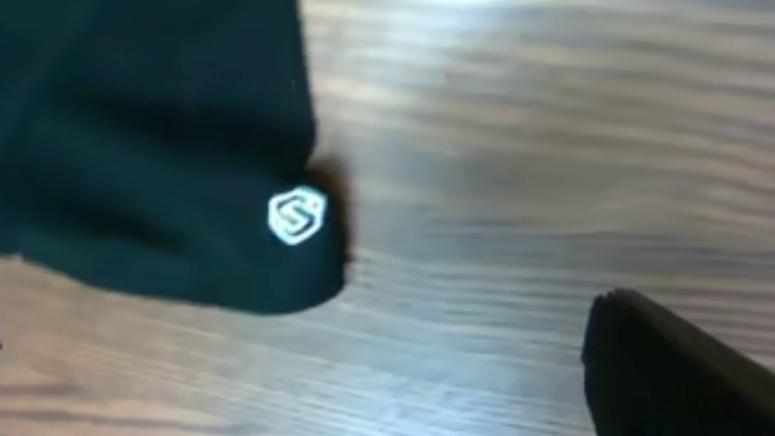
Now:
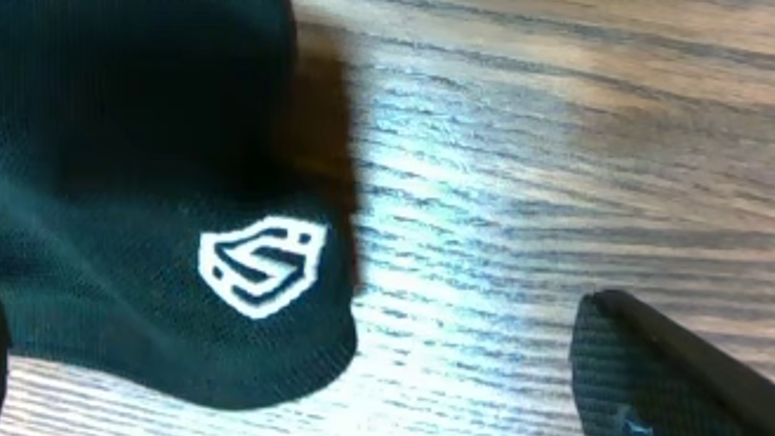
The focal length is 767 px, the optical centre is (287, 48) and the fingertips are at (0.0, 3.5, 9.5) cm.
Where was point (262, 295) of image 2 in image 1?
[295, 232]
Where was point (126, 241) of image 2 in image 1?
[228, 200]
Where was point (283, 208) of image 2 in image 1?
[304, 186]
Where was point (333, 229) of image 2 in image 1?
[329, 204]
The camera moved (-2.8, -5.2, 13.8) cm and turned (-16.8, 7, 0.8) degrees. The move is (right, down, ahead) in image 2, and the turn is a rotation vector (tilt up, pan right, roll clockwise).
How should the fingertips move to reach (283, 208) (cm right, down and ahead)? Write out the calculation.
Same point in image 1: (304, 186)
Lens distortion: small
Without the rotation = (304, 186) rotated by (16.8, -7, -0.8) degrees = (210, -40)
Disparity in y = -40 - 208 = -248 px
Pixels from centre = -40 - 48 = -88 px
Depth = (focal length * move down - pixels from centre * move ahead) / disparity = (767 * (-5.2) - (-88) * 13.8) / (-248) = (-3988.4 - (-1214.4)) / (-248) = -2774 / (-248) = 11.2 cm
Right of the camera = (x - centre x) * depth / focal length = (283 - 287) * 11.2 / 767 = -0.1 cm
Down from the camera = (y - centre y) * depth / focal length = (208 - 48) * 11.2 / 767 = 2.3 cm
Offset = (right, down, depth) - fingertips = (-0.1, 2.3, 11.2) - (0.0, 3.5, 9.5) = (-0.1, -1.2, 1.7) cm
Is that point where the fingertips would close? no
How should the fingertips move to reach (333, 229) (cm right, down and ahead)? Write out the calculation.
Same point in image 1: (329, 204)
Lens distortion: small
Without the rotation = (329, 204) rotated by (16.8, -7, -0.8) degrees = (235, -23)
Disparity in y = -23 - 229 = -252 px
Pixels from centre = -23 - 48 = -71 px
Depth = (focal length * move down - pixels from centre * move ahead) / disparity = (767 * (-5.2) - (-71) * 13.8) / (-252) = (-3988.4 - (-979.8)) / (-252) = -3008.6 / (-252) = 11.9 cm
Right of the camera = (x - centre x) * depth / focal length = (333 - 287) * 11.9 / 767 = 0.7 cm
Down from the camera = (y - centre y) * depth / focal length = (229 - 48) * 11.9 / 767 = 2.8 cm
Offset = (right, down, depth) - fingertips = (0.7, 2.8, 11.9) - (0.0, 3.5, 9.5) = (0.7, -0.7, 2.4) cm
Is that point where the fingertips would close? no
